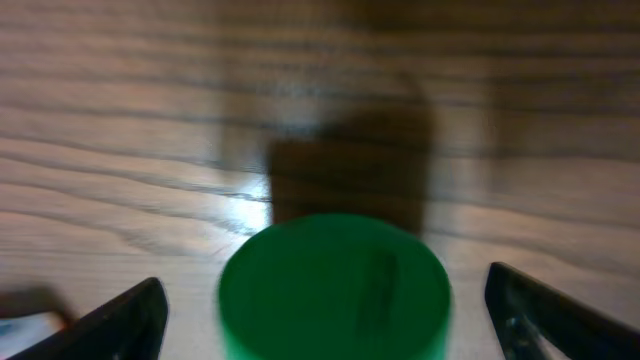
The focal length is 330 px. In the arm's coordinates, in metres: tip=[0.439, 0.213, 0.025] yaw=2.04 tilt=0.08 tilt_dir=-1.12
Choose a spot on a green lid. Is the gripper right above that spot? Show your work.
Green lid: pixel (334, 293)
Going straight down, the gripper lands at: (316, 297)
Gap right in the image ≈ 0.005 m
Gap up in the image ≈ 0.008 m
Image right, in the arm's axes = (cos(yaw), sin(yaw)) = (cos(2.04), sin(2.04)) = (-0.452, 0.892)
Image up, in the arm's axes = (-sin(yaw), cos(yaw)) = (-0.892, -0.452)
Move = gap right · image right + gap up · image up = 0.005 · (-0.452, 0.892) + 0.008 · (-0.892, -0.452) = (-0.009, 0.001) m
Target = tip + move = (0.439, 0.213) + (-0.009, 0.001) = (0.430, 0.214) m
Distance to move = √((-0.009)² + 0.001²) = 0.009 m
Lined up (within 0.02 m)? 0.009 < 0.02, so yes
